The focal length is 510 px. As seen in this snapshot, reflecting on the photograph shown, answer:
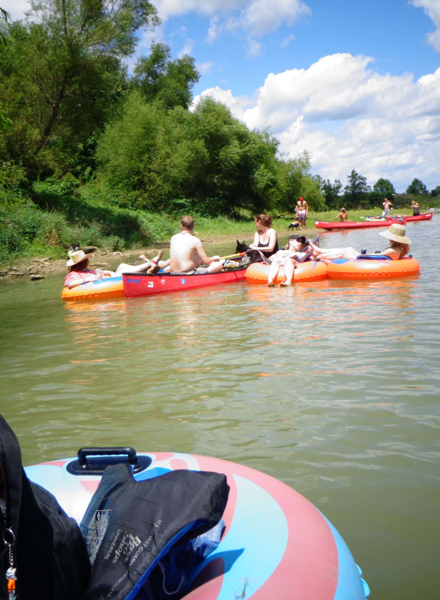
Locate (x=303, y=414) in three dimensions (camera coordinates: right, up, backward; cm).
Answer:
(58, -79, -358)

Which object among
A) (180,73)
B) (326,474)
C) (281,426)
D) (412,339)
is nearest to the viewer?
(326,474)

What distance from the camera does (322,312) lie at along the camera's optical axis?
22.1 feet

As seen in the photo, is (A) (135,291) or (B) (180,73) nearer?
(A) (135,291)

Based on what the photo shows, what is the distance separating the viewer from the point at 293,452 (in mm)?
3074

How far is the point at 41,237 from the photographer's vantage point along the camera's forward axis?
1709 centimetres

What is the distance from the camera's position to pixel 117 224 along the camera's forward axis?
21844 mm

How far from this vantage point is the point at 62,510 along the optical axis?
4.74 ft

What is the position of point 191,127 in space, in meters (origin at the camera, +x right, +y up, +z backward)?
(-1.74, 10.43, -31.11)

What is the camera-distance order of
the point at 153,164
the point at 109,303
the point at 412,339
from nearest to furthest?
the point at 412,339 → the point at 109,303 → the point at 153,164

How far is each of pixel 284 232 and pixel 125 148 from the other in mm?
9463

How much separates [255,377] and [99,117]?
19067 mm

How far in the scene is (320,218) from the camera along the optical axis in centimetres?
3681

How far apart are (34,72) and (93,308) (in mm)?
13727

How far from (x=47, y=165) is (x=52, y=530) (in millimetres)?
21018

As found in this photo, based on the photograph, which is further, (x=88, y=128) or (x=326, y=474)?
(x=88, y=128)

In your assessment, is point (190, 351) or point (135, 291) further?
point (135, 291)

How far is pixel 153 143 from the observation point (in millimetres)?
27281

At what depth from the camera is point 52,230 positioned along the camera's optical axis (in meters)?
17.3

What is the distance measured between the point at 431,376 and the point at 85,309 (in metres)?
6.09

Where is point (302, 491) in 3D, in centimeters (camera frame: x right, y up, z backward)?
(43, -99, -267)

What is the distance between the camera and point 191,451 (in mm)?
3176

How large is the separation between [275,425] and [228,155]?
29332 millimetres
